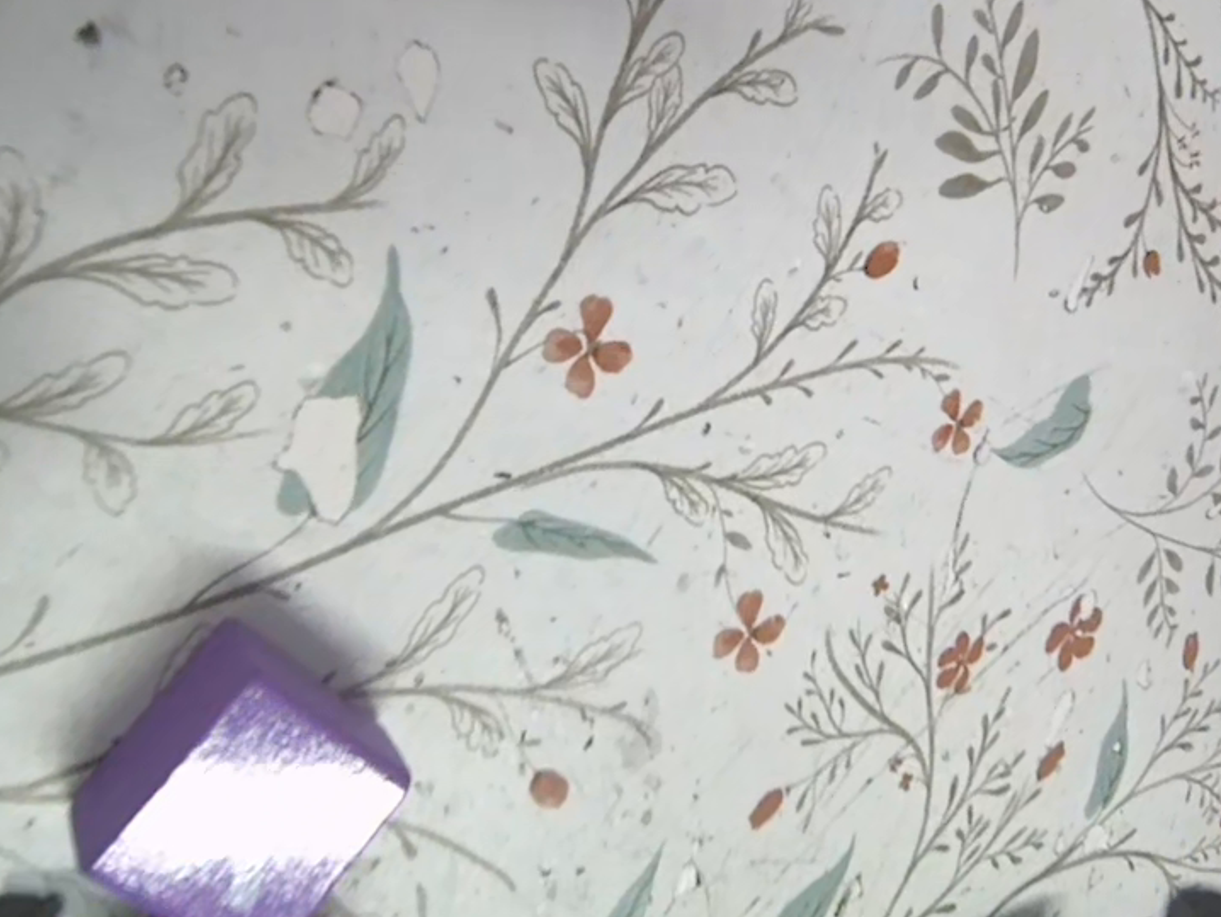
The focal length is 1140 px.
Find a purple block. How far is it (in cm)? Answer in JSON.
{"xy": [233, 800], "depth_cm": 14.0}
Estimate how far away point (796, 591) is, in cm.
20.3
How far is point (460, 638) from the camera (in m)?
0.170
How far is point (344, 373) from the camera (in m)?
0.151
